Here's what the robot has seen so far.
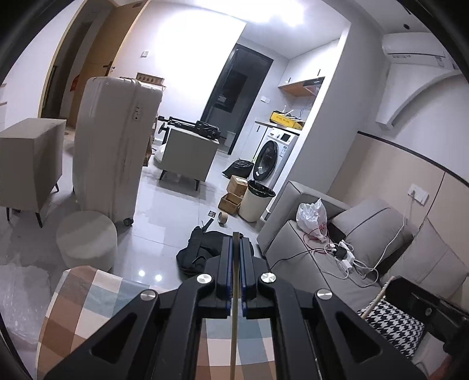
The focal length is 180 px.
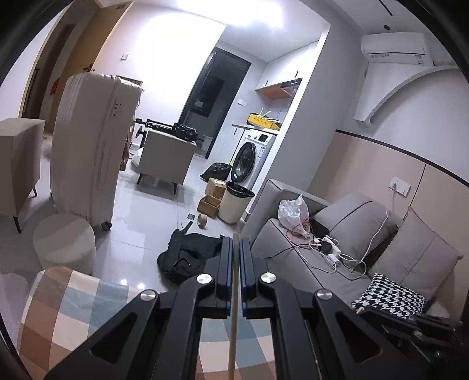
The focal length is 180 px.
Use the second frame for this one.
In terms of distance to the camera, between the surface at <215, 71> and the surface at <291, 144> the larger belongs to the surface at <215, 71>.
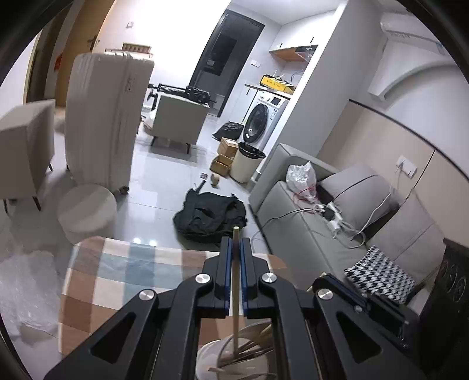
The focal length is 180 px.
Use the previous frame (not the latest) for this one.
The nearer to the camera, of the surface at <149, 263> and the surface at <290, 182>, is the surface at <149, 263>.
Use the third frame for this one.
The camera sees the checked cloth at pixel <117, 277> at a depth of 0.29 metres.
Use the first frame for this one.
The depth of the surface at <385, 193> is 1.02 metres.
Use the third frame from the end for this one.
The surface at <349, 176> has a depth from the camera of 1.42 metres.
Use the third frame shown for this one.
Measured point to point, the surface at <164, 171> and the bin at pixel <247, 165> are 0.66 metres apart.
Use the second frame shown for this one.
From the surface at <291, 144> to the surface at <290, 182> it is 0.36 metres.
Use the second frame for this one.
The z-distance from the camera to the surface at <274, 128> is 1.82 metres.
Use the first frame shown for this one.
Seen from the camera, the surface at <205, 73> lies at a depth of 2.07 metres.
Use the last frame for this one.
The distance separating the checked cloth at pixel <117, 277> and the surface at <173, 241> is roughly 0.56 metres.
